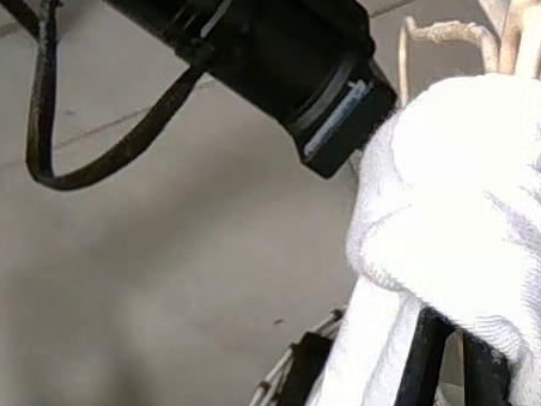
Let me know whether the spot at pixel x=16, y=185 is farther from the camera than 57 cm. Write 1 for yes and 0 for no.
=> 1
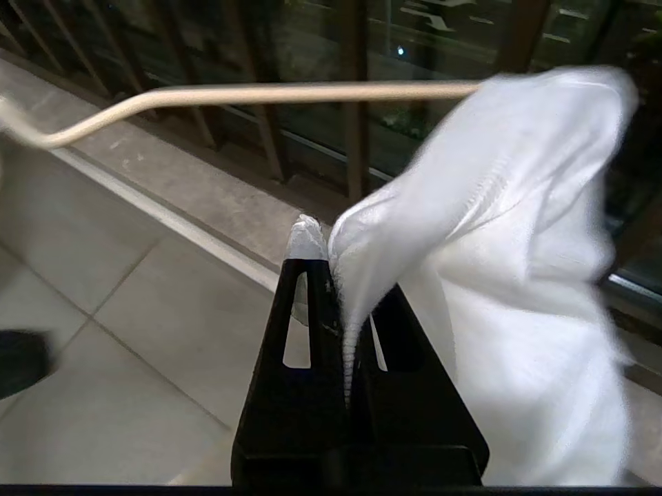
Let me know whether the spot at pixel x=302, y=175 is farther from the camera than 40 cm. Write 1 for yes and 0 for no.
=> 1
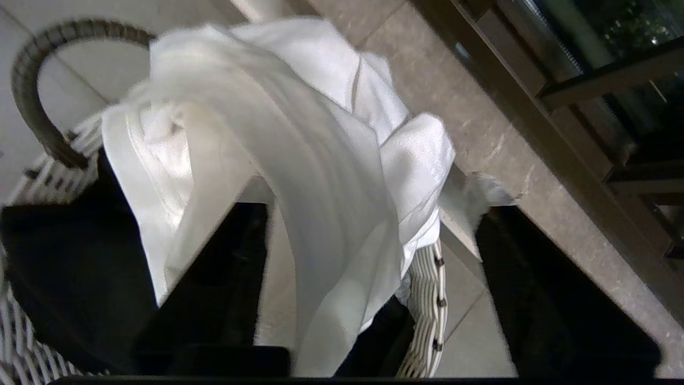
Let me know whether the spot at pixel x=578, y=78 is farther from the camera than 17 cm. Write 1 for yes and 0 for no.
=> 1
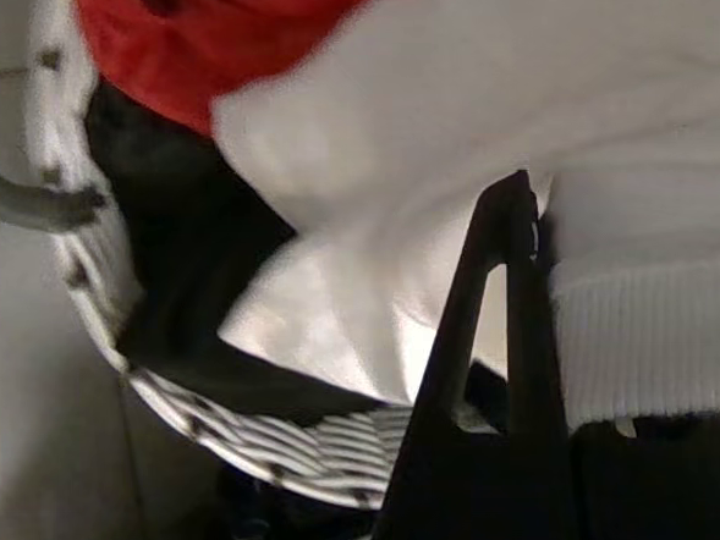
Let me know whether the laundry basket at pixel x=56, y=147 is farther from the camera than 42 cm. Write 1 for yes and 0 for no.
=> 0
